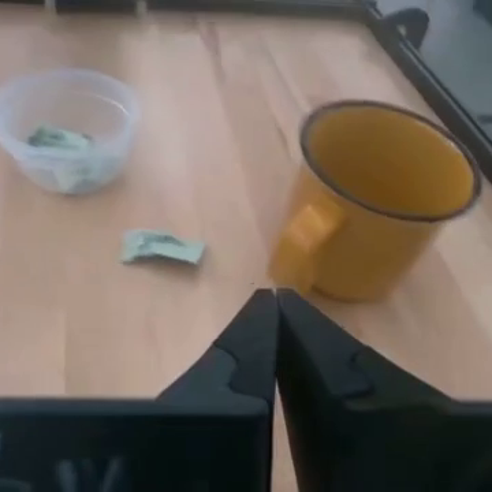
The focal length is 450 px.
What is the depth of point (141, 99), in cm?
43.5
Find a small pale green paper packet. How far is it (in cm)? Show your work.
Location: (145, 243)
Endpoints: (123, 246), (204, 248)
Size in the image = sqrt((204 - 123)**2 + (248 - 246)**2) = 81 px
Real size ~ 5.6 cm
Distance from the camera = focal length * real size / size in the image = 450 * 5.6 / 81 = 31.1 cm
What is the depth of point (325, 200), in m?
0.250
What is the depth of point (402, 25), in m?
0.587
